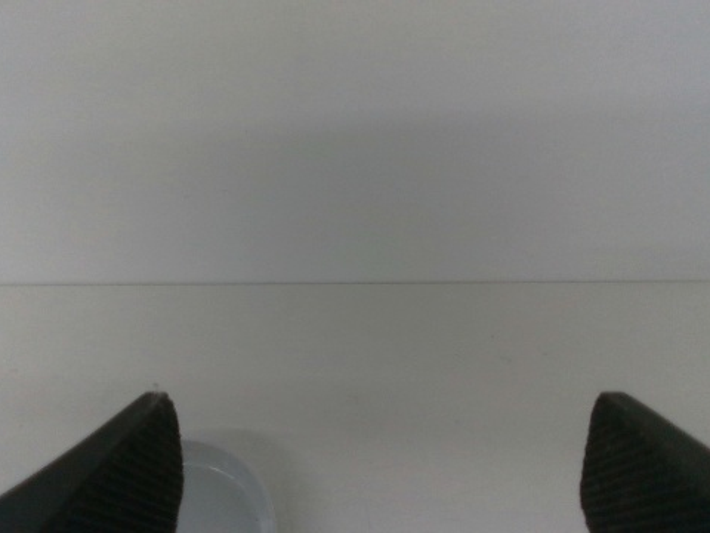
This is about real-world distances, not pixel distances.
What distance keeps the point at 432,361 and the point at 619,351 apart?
151mm

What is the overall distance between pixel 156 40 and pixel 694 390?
1.627 feet

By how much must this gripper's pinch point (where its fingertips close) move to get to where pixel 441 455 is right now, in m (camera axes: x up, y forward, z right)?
(-0.107, 0.378, 0.060)

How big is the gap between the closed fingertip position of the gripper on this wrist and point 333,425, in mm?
425

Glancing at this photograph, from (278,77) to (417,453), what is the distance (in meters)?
0.311

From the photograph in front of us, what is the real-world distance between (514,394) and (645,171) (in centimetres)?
20.5

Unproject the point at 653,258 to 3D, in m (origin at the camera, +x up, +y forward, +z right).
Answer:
(0.007, 0.592, 0.259)

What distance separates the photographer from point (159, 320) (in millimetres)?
662

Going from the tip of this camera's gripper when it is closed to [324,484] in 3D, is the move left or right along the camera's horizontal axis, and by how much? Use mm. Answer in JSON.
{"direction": "left", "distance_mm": 26}

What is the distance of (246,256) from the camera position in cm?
65.9

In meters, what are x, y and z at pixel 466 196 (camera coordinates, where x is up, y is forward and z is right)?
(0.060, 0.577, 0.096)

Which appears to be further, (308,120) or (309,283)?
(309,283)

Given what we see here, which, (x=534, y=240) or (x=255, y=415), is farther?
(x=534, y=240)

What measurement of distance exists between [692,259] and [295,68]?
1.229 ft

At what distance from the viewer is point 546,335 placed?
57.8cm

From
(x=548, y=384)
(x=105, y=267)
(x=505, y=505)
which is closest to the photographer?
(x=505, y=505)

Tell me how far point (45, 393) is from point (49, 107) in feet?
0.842

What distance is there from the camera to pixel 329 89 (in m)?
0.532

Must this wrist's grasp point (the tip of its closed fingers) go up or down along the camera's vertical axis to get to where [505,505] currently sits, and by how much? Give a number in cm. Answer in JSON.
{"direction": "down", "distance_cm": 13.0}

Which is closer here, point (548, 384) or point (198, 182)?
point (548, 384)

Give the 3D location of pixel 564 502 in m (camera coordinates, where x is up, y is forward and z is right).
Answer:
(-0.159, 0.457, 0.141)

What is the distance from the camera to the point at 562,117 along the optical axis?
52.0 cm

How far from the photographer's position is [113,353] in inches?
24.99

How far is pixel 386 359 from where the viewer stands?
22.88 inches

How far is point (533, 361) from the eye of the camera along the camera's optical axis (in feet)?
1.824

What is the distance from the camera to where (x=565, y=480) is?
1.540ft

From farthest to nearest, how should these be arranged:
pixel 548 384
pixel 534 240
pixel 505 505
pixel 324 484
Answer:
1. pixel 534 240
2. pixel 548 384
3. pixel 324 484
4. pixel 505 505
